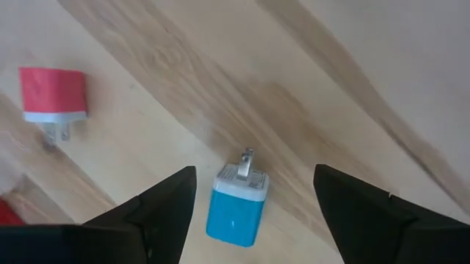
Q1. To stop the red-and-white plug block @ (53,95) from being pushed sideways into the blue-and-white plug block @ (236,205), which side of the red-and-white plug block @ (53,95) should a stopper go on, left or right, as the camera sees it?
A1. right

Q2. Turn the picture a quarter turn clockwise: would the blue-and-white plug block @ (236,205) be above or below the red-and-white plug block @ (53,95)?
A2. below

